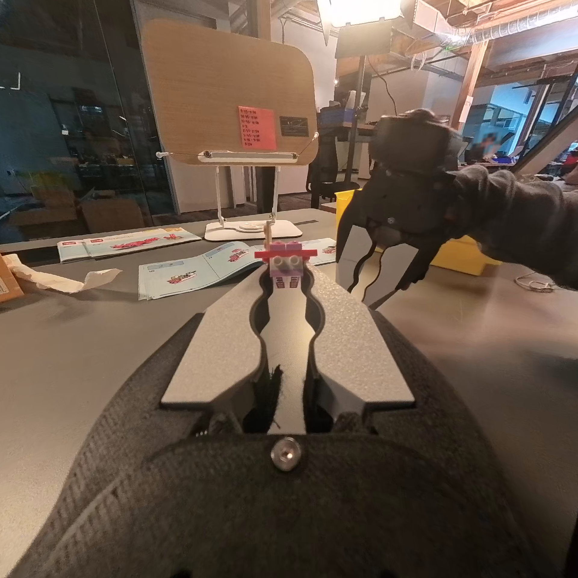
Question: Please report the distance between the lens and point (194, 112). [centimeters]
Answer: 46.8 cm

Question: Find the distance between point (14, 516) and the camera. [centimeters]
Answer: 12.5 cm

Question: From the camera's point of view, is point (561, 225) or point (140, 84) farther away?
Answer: point (140, 84)

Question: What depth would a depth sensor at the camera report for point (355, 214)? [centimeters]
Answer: 23.5 cm

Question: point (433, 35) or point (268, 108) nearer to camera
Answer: point (268, 108)

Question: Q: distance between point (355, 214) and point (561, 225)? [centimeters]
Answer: 19.3 cm

